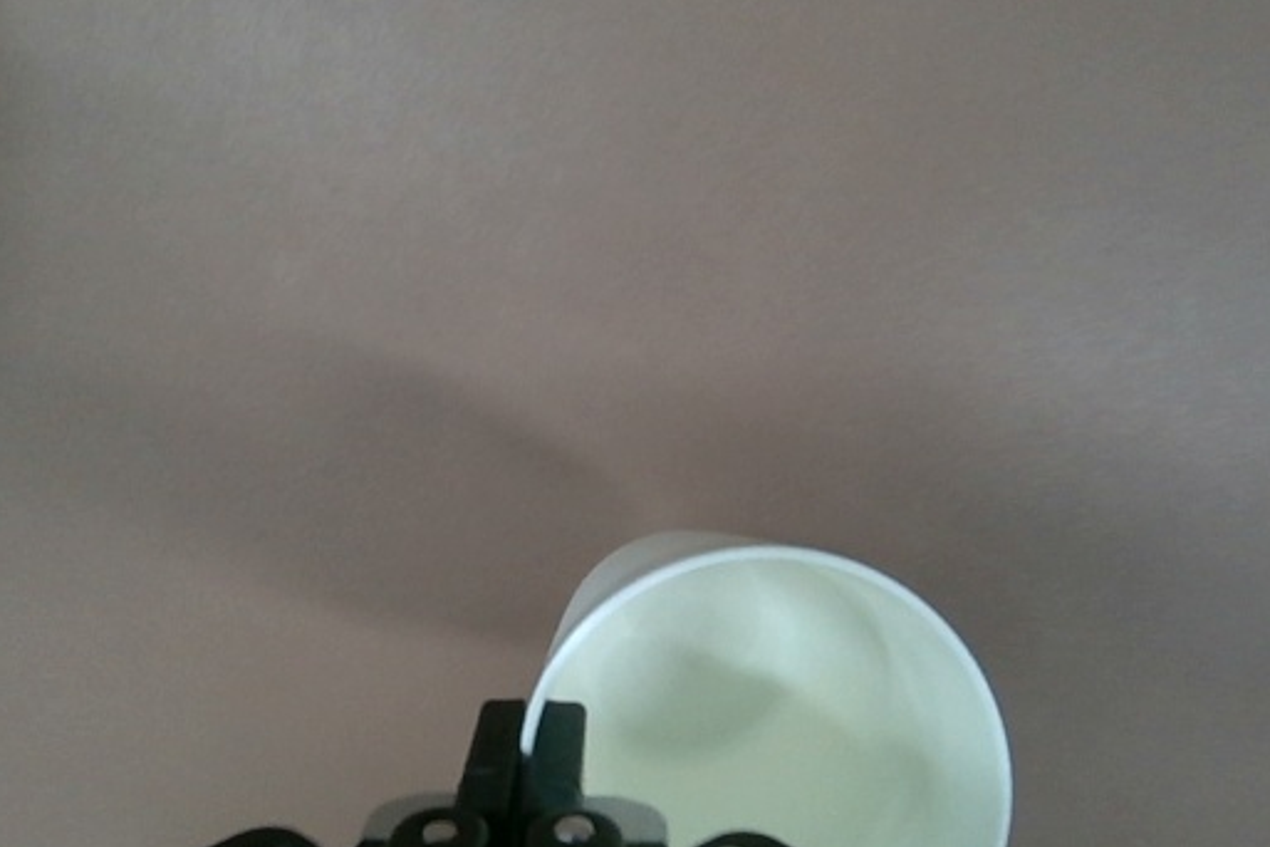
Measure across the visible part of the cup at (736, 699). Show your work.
True span ≈ 8.0 cm
Opposite edges: (554, 644), (1008, 782)
Apparent span = √((1008 - 554)² + (782 - 644)²) = 475 px
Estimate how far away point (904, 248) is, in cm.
26.2
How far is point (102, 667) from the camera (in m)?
0.29
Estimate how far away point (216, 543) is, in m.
0.28
